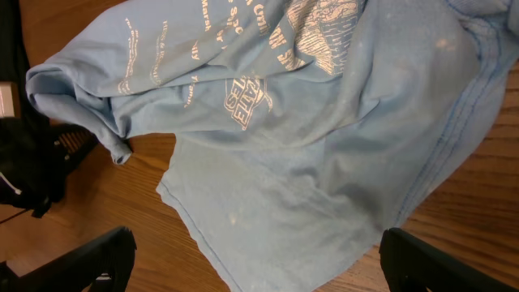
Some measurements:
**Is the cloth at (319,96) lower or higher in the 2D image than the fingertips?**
higher

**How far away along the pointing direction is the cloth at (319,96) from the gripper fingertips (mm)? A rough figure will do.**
139 mm

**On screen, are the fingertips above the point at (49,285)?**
yes

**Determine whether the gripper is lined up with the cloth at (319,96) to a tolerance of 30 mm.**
no

